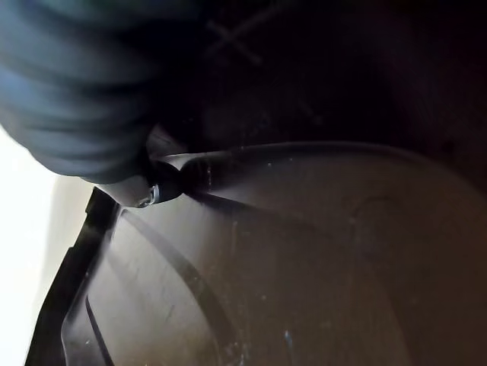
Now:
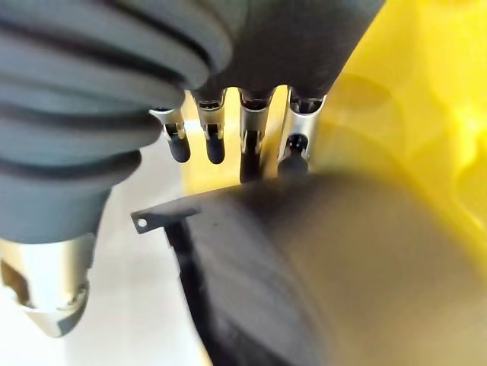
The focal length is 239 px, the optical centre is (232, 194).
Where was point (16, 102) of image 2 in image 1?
moved
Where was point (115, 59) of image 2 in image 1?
on the gripper
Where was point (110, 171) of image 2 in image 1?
on the gripper
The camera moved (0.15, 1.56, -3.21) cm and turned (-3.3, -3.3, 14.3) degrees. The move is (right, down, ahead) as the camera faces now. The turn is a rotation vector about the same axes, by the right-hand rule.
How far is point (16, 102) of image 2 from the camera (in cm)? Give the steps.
Match in image 1: it moved, so can't triangulate
Estimated depth ≈ 5.1 cm
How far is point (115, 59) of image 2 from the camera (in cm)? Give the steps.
Match in image 1: it moves with the camera, so can't triangulate
Estimated depth ≈ 5.2 cm
